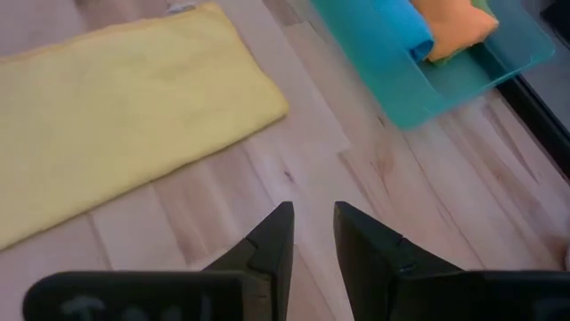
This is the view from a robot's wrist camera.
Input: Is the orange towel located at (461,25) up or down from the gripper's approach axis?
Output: up
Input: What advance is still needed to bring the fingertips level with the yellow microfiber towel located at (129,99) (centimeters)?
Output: 16.3
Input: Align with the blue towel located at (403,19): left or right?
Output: right
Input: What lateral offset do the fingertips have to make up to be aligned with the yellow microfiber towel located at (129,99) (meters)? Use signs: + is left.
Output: 0.150
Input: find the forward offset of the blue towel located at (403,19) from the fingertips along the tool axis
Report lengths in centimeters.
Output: 21.4
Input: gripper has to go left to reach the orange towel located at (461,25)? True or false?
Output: False
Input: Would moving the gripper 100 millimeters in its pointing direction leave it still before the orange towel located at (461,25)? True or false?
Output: True
